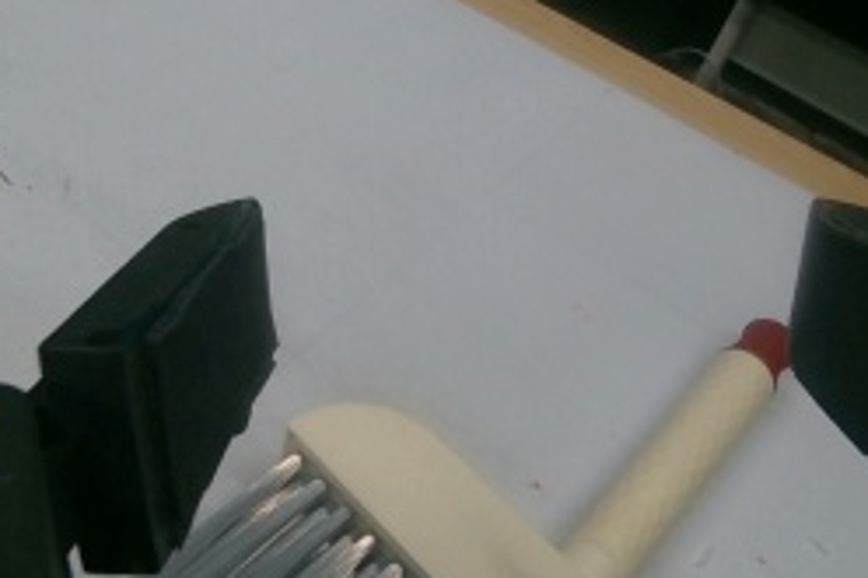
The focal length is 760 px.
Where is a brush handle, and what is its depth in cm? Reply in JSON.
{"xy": [617, 534], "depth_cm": 22.4}
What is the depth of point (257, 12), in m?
0.397
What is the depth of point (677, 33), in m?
1.751
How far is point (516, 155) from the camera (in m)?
0.362
